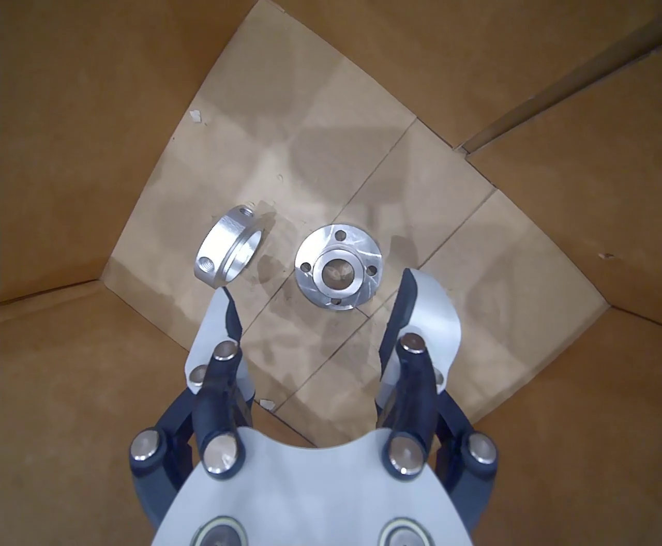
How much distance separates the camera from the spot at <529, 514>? 4.9 in.
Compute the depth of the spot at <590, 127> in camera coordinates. 2.8 in.
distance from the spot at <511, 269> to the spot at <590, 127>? 4.1 in.
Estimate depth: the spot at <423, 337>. 3.5 in.
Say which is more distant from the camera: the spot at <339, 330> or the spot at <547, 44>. The spot at <339, 330>.
